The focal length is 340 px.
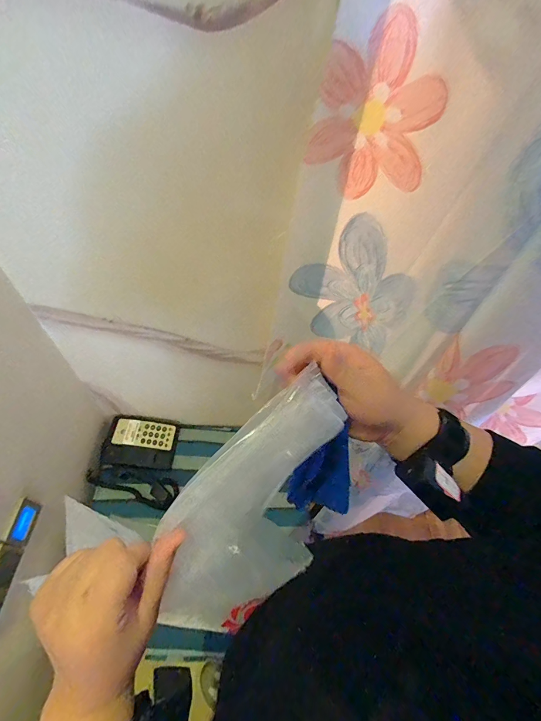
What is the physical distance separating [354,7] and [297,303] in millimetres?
421

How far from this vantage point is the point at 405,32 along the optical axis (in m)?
0.346

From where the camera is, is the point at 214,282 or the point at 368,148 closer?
the point at 368,148

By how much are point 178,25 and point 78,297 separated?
1.646 ft

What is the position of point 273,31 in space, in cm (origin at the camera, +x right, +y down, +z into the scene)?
(0.3, -35.5, 37.0)

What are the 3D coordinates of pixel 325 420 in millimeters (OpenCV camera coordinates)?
(41, 45, 255)

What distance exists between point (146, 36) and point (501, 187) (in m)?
0.410

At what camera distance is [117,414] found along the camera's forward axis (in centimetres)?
110.2

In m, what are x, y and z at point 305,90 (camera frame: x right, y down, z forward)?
(0.041, -0.318, 0.404)

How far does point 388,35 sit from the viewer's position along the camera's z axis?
0.351m

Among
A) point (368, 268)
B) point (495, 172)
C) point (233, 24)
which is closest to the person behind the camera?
point (495, 172)

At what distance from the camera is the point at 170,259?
25.95 inches

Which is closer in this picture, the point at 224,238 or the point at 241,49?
the point at 241,49

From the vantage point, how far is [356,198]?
19.42 inches

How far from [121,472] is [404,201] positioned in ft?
3.354

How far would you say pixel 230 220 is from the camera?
57.8cm

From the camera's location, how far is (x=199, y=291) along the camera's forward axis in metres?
0.718

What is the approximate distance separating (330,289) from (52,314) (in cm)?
59.8

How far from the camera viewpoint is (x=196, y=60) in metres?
0.400

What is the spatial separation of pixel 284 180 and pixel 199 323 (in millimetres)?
377

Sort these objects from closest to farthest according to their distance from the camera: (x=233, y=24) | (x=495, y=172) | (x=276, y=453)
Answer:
(x=276, y=453)
(x=495, y=172)
(x=233, y=24)

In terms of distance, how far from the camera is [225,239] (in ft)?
2.007
